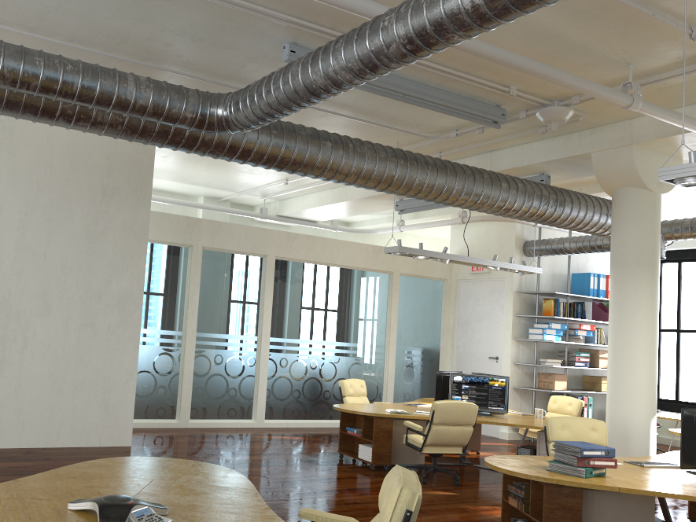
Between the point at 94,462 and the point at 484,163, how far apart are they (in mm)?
7582

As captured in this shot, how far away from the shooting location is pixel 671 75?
741 cm

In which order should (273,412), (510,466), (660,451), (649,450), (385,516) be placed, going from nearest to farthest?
(385,516) < (510,466) < (649,450) < (273,412) < (660,451)

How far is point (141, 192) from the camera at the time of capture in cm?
931

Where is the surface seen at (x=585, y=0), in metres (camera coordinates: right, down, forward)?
(1.82, -2.04, 5.91)

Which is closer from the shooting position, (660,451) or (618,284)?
(618,284)

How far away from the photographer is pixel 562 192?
9.58 meters

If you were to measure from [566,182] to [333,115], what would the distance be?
497 centimetres

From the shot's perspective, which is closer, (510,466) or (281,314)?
(510,466)

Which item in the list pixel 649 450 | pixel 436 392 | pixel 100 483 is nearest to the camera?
pixel 100 483

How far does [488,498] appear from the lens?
26.9 ft

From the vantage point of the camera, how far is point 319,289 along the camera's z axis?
13111 millimetres

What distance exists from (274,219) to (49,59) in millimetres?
9698

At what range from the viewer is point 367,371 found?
13721 millimetres

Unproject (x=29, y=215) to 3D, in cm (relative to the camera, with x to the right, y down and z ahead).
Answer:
(-402, -59, 834)

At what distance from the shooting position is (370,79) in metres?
4.72

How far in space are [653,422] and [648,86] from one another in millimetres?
3811

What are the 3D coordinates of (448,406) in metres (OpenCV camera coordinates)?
(1.16, 1.72, 8.55)

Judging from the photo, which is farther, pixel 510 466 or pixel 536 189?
pixel 536 189

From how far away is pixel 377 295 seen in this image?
45.8 feet

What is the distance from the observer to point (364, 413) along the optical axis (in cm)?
909

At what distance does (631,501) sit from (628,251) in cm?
391

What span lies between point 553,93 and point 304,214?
7.15 meters
